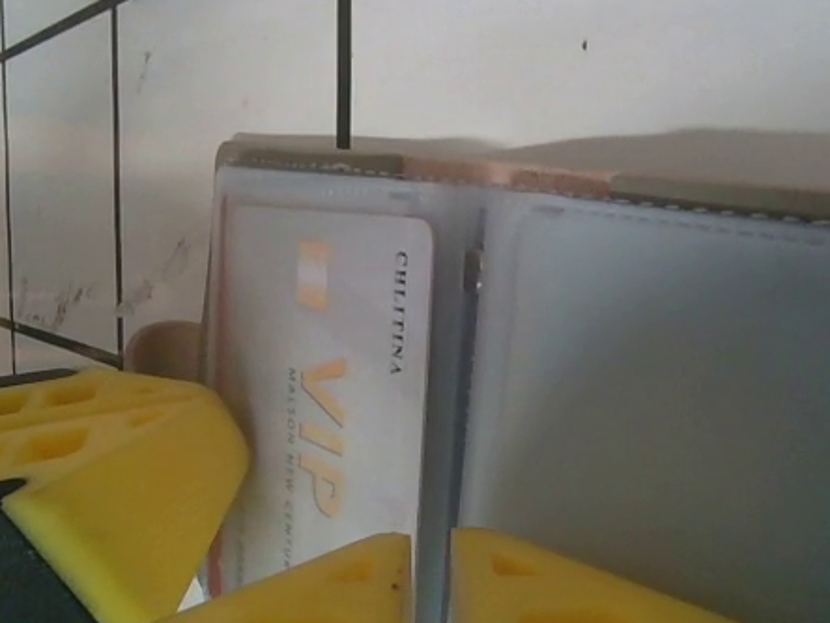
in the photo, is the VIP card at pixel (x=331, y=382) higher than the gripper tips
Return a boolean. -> True
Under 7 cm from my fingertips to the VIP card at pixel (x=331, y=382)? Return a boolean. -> True
